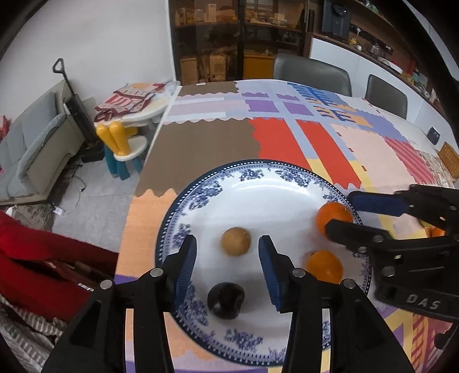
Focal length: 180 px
Would carrying the blue-and-white plate near (258, 184) to the dark plum near (225, 300) move it farther from the camera or closer to the camera?
Answer:
closer
Robot gripper fingers open to 6cm: is the tan round fruit near (235, 241) narrow enough to fit between them?
Answer:
yep
Considering the location of the tan round fruit near (235, 241), what displacement along the camera's left/right, up/down and forward/back would the dark plum near (225, 300) need to reach it? I need it in centimetres. Count right and up and forward as positive.
Answer:
0.8, 3.6, 3.4
